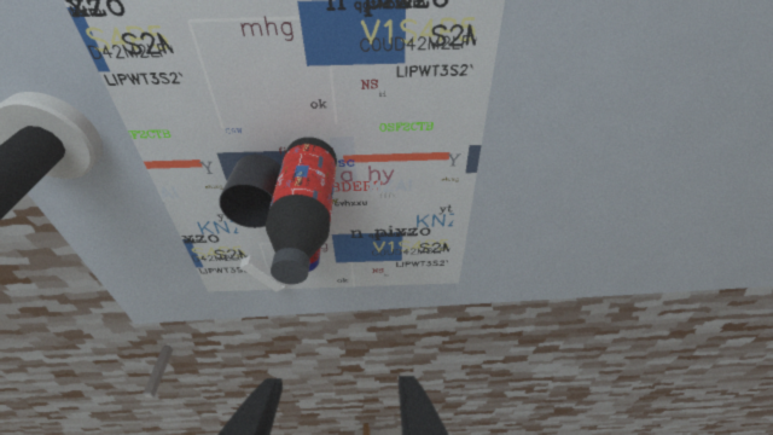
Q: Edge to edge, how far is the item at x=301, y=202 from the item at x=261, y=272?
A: 0.15 metres.
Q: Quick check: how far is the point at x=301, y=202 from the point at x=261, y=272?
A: 0.24 metres.
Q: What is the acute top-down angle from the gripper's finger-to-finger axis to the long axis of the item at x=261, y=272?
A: 54°.
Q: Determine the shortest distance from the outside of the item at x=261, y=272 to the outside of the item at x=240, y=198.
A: 0.11 metres.
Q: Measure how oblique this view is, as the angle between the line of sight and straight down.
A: 42°.
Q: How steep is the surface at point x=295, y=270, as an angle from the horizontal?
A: 1°.
